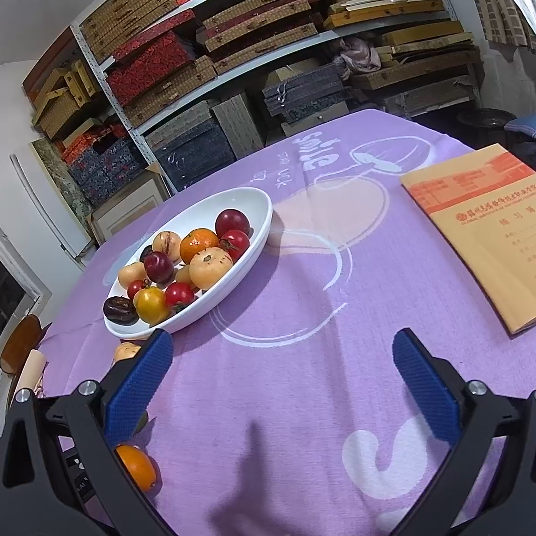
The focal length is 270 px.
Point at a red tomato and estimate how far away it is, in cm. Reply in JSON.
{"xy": [178, 293], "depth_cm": 24.1}
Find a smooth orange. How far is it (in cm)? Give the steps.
Pixel: (200, 238)
Opposite edges: (180, 253), (214, 232)
Span in the image = √((214 - 180)² + (253 - 232)²) = 40 px
Physical span ≈ 4.5 cm
Depth = focal length × physical span / span in the image = 270 × 4.5 / 40 = 30.4 cm
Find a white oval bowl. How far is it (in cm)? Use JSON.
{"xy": [251, 201], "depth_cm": 34.5}
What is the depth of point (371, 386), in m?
0.139
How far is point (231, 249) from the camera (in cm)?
26.4
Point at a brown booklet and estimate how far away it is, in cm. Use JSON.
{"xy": [495, 191], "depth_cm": 19.2}
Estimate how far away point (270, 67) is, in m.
1.145
